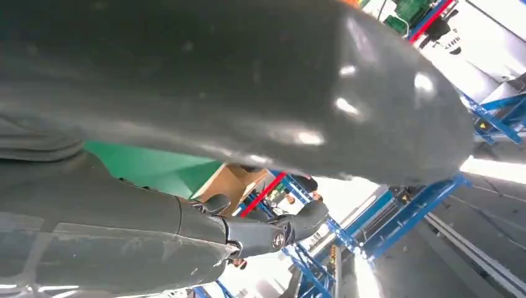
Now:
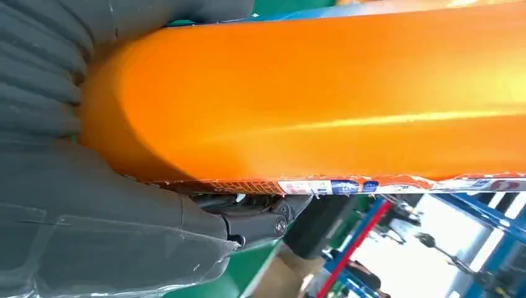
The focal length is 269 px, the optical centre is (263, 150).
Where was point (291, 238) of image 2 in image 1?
hidden
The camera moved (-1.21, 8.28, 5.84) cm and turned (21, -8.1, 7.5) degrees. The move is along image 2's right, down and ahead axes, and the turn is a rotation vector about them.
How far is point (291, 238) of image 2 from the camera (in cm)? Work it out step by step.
Same point in image 1: hidden, so can't triangulate
Depth ~ 78.1 cm
